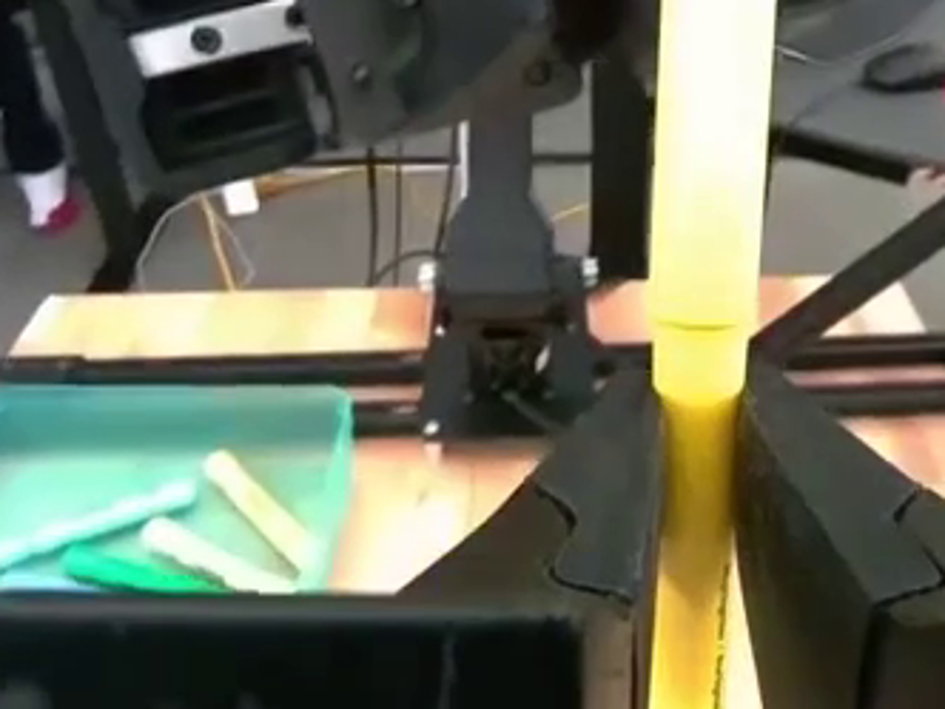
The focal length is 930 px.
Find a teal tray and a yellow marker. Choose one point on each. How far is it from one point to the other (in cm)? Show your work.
Teal tray: at (35, 454), depth ≈ 62.5 cm
Yellow marker: at (693, 314), depth ≈ 9.7 cm
Gap across the image ≈ 42.2 cm
Depth gap = 62.5 − 9.7 = 52.8 cm
Straight-line distance = √(gap across the image² + depth gap²) = √(42.2² + 52.8²) = 67.6 cm
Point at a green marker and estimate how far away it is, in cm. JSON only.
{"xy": [92, 568], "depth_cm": 55.0}
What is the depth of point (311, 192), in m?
2.418
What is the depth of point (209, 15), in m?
0.212
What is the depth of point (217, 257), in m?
2.154
